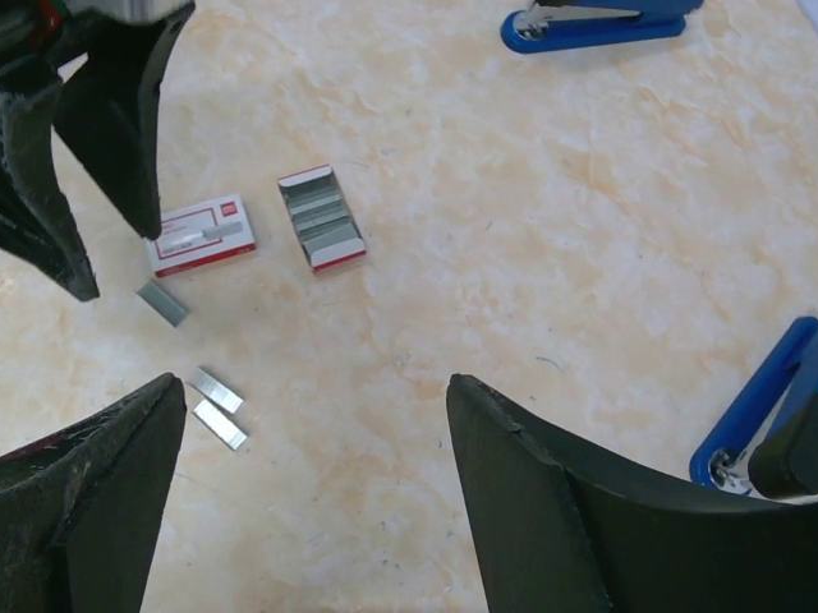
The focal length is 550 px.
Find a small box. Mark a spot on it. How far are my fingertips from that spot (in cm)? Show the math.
Where the fingertips would meet: pixel (317, 386), depth ~ 14.9 cm
Small box: pixel (206, 235), depth ~ 36.5 cm
Forward = object depth - fingertip depth = 36.5 - 14.9 = 21.6 cm
Right of the fingertips ~ -7.9 cm
Down from the fingertips ~ -7.0 cm
Straight-line distance = sqrt(forward**2 + right**2 + down**2) = sqrt(21.6**2 + (-7.9)**2 + (-7.0)**2) = 24.0 cm
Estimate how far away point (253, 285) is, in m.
0.370
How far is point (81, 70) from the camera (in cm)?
22.9
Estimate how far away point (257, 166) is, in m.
0.395
